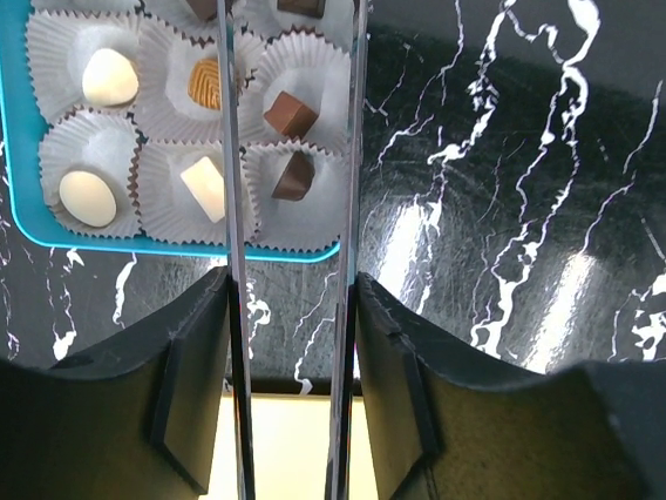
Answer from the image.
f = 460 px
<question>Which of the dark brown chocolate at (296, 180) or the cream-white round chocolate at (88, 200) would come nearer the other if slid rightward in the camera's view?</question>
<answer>The cream-white round chocolate.</answer>
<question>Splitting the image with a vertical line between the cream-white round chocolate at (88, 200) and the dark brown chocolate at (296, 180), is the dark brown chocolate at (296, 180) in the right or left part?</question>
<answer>Right.</answer>
